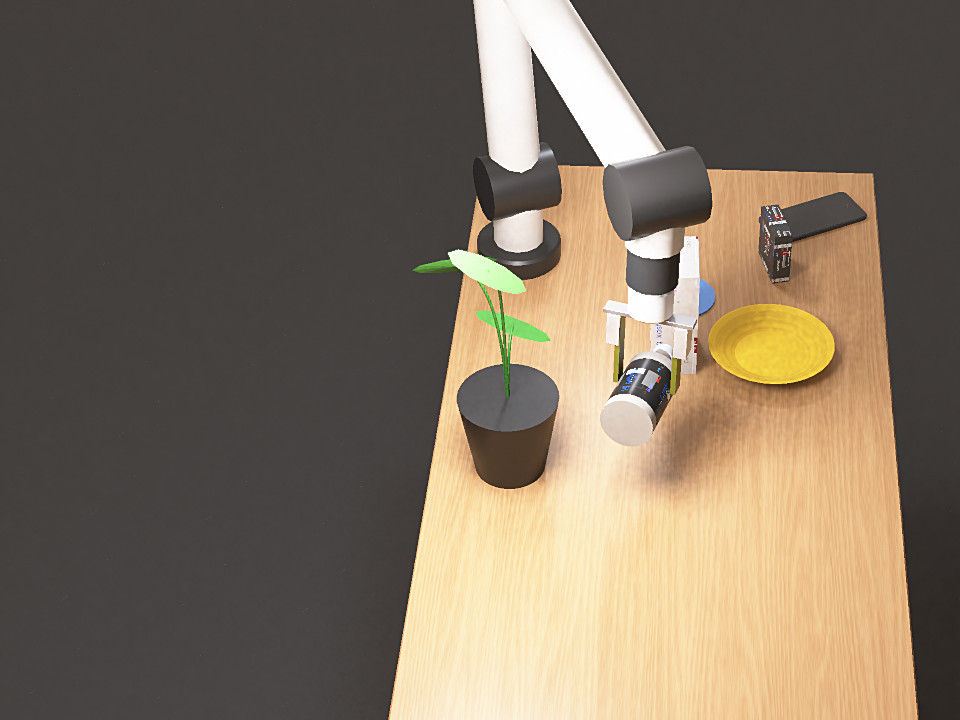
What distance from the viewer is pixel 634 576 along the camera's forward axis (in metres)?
2.561

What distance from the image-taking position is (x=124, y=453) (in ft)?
12.371

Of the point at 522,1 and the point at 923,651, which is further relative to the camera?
the point at 923,651

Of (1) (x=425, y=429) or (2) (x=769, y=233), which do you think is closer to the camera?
(2) (x=769, y=233)

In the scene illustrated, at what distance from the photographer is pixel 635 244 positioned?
2.486 metres

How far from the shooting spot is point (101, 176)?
14.621 feet

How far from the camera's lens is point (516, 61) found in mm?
2856

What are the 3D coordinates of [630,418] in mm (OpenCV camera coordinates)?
(188, 73, 2569)

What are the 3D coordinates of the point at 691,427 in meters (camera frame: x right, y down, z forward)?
(0.285, 0.091, 2.768)

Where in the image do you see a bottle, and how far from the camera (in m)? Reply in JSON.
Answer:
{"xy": [639, 398], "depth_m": 2.564}

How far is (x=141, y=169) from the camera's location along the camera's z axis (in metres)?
4.472

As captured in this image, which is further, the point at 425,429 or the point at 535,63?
the point at 535,63

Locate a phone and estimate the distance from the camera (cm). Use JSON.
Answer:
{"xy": [822, 215], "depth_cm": 311.0}

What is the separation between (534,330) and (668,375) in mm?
181

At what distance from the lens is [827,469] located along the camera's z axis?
8.845ft

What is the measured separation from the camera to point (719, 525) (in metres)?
2.624

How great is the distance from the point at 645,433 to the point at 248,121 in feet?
7.362

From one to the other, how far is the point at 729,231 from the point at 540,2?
1.978 ft

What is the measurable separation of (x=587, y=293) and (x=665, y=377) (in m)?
0.408
